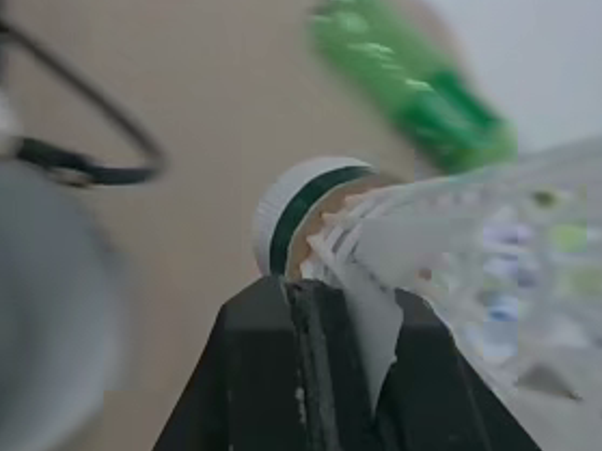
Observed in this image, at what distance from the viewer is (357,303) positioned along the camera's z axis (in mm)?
84

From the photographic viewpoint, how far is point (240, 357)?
0.238 feet

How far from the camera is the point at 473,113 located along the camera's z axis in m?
0.669

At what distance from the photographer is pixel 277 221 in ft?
0.395

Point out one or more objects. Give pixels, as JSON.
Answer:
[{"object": "shuttlecock", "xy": [568, 270]}]

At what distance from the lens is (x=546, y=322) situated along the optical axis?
4.95 inches

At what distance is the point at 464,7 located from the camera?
2.847 feet

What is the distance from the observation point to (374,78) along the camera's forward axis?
674 mm

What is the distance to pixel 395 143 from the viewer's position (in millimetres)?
669
